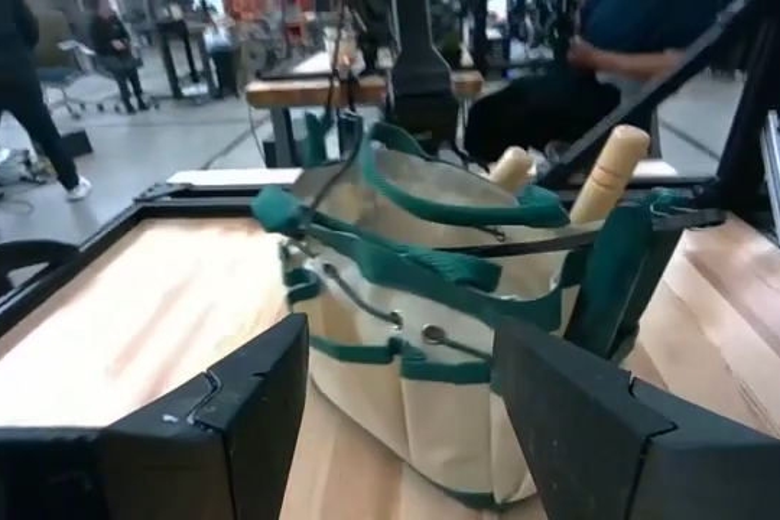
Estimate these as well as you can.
From the camera's view, is it false that the round wooden tool handle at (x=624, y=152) is to the right of the gripper?
no
Say the round wooden tool handle is blown leftward. Does it drift toward the middle or the edge of the image?
the middle
